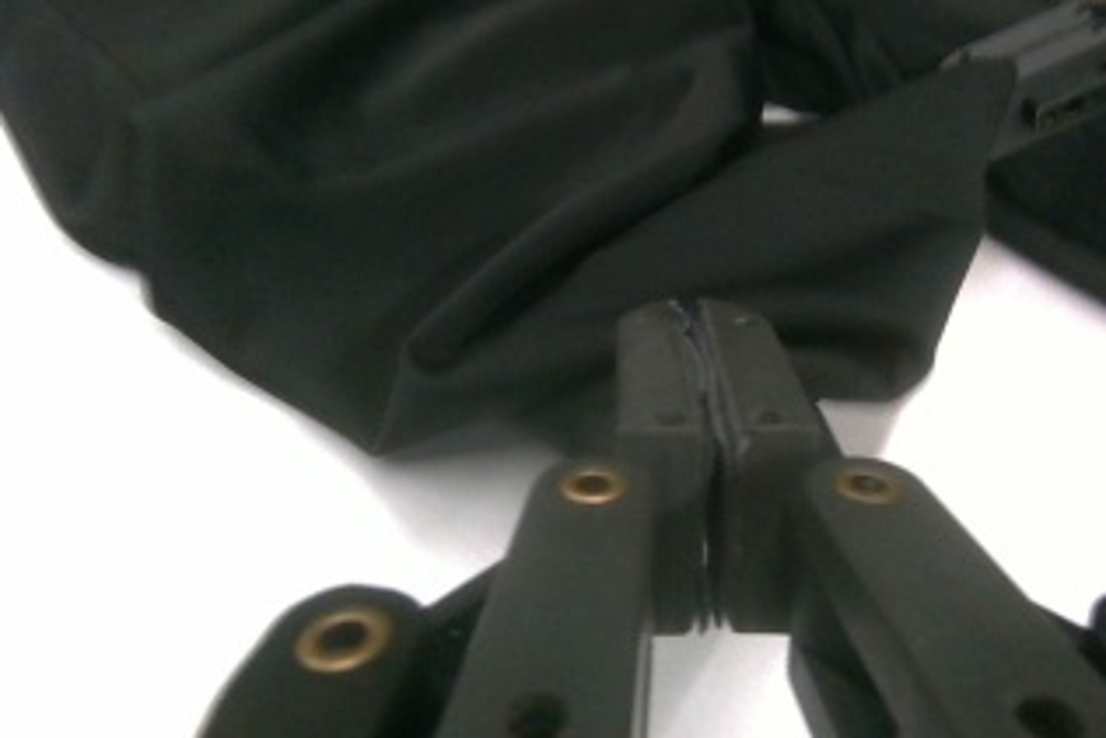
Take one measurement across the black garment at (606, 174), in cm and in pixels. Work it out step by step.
True size ≈ 20.6 cm
Endpoints: (33, 174), (981, 174)
Apparent size = 981 − 33 = 948 px
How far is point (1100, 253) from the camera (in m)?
0.239
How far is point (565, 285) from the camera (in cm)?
14.7
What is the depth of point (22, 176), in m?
0.168
